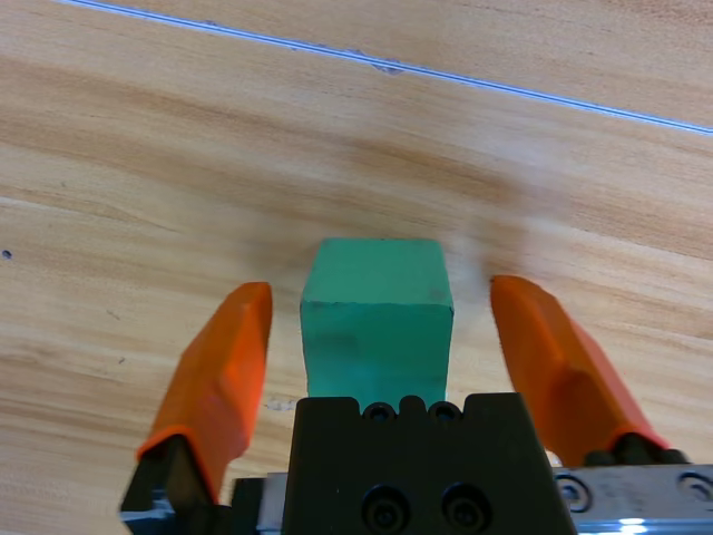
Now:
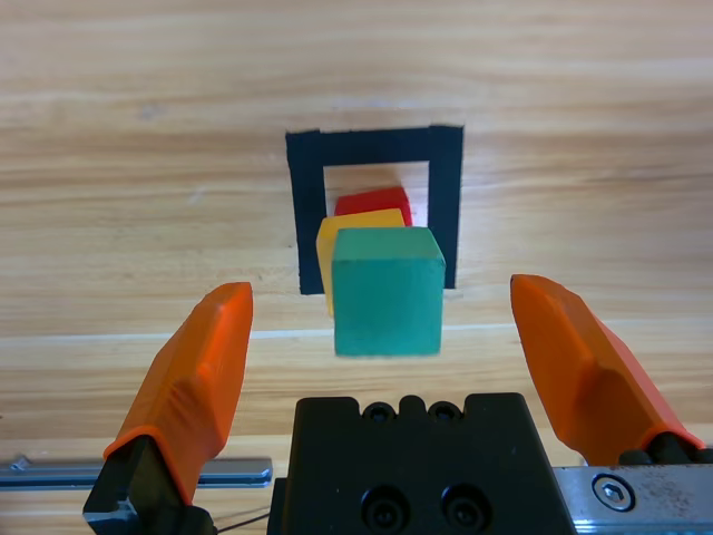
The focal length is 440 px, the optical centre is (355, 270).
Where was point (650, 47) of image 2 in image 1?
out of view
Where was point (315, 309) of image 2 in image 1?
out of view
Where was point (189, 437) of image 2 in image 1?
on the gripper
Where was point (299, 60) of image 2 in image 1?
hidden
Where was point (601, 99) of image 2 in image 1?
out of view
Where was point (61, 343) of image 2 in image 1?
out of view
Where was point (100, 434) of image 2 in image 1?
out of view
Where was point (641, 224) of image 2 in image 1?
out of view
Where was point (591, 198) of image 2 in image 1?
out of view
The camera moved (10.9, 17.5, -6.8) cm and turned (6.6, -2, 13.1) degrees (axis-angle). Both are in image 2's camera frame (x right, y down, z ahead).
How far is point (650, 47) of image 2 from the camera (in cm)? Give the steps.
In image 1: out of view, so can't triangulate
Estimated depth ≈ 23.3 cm
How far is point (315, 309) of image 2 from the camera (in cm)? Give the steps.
In image 1: out of view, so can't triangulate
Estimated depth ≈ 29.6 cm
